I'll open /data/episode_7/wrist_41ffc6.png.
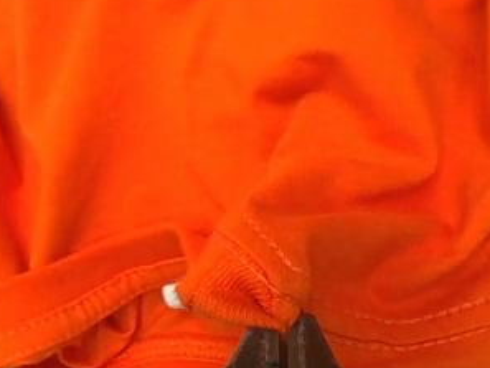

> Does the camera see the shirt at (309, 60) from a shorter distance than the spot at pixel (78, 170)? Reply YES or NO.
YES
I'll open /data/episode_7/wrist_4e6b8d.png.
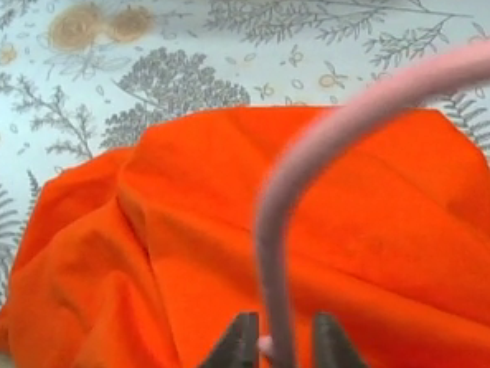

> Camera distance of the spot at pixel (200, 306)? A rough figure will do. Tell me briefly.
Close to 290 millimetres.
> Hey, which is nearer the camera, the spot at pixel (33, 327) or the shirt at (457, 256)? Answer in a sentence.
The shirt at (457, 256) sits closer.
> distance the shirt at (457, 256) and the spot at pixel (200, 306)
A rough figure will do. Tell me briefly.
About 115 millimetres.
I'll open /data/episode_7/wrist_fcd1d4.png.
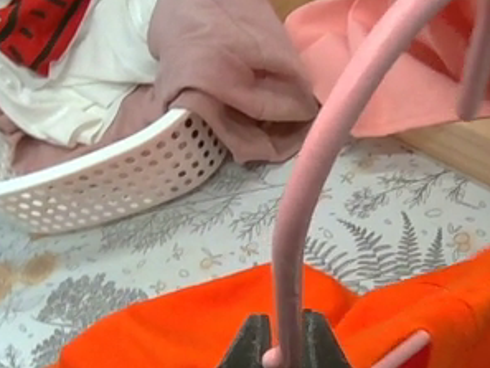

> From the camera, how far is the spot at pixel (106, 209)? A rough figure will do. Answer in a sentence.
Its depth is about 485 millimetres.
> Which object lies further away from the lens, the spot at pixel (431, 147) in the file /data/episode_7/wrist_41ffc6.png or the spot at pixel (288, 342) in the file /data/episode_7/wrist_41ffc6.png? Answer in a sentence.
The spot at pixel (431, 147) in the file /data/episode_7/wrist_41ffc6.png is the farther one.
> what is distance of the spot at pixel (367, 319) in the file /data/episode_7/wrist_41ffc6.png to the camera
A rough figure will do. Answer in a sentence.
The camera is 189 millimetres from the spot at pixel (367, 319) in the file /data/episode_7/wrist_41ffc6.png.
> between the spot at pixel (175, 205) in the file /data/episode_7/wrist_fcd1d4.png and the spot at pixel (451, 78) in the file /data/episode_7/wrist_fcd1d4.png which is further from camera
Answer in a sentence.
The spot at pixel (175, 205) in the file /data/episode_7/wrist_fcd1d4.png sits farther back.
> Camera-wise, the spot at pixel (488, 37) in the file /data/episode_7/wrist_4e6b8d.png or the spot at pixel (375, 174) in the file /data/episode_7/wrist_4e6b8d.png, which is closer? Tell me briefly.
Closer: the spot at pixel (375, 174) in the file /data/episode_7/wrist_4e6b8d.png
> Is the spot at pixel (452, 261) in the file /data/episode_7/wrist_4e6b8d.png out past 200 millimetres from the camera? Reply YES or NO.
YES
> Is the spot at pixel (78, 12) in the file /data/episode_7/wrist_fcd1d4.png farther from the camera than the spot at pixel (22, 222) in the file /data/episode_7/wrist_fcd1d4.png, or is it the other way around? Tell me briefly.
The spot at pixel (78, 12) in the file /data/episode_7/wrist_fcd1d4.png, I'd say.
